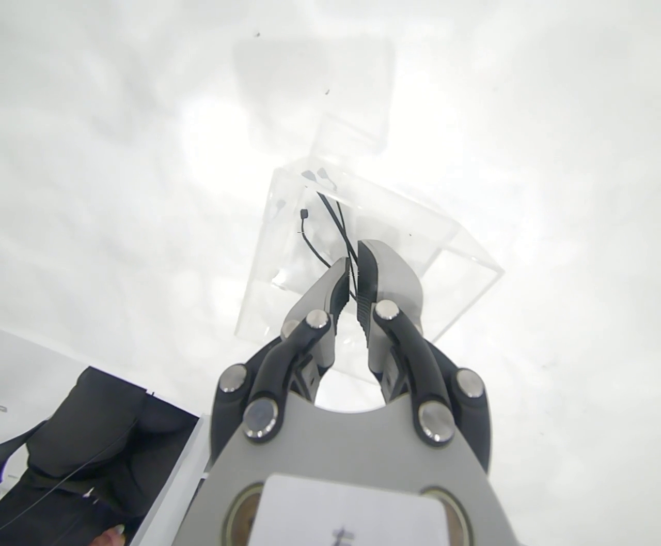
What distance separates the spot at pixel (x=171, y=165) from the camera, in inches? 4.9 in
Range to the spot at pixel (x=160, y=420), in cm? 73.9 cm
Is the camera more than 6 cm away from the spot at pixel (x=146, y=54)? Yes
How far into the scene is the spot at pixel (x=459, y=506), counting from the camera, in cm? 4.7 cm
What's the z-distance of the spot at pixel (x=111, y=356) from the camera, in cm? 21.4 cm
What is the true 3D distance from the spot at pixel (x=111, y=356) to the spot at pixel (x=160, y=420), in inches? 30.9 in
